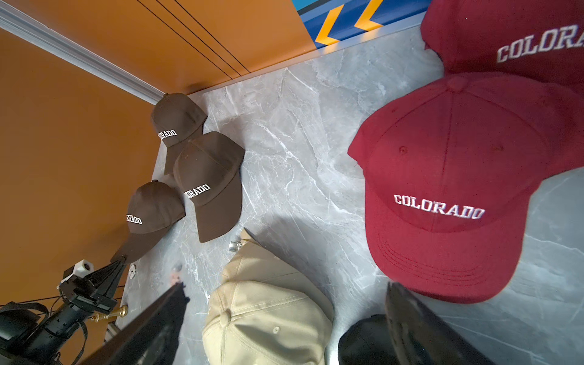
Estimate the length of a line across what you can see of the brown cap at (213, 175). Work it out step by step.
Real size ≈ 19.2 cm
Endpoints: (198, 137), (234, 225)
Size in the image = sqrt((234 - 198)^2 + (225 - 137)^2) = 95 px
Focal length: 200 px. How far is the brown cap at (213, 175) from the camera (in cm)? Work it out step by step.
Depth = focal length * real size / size in the image = 200 * 19.2 / 95 = 40.4 cm
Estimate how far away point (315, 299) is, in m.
0.284
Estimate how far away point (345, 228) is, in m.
0.328
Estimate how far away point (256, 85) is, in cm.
52.3
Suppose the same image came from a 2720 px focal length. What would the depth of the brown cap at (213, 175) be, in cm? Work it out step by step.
Depth = focal length * real size / size in the image = 2720 * 19.2 / 95 = 549.7 cm
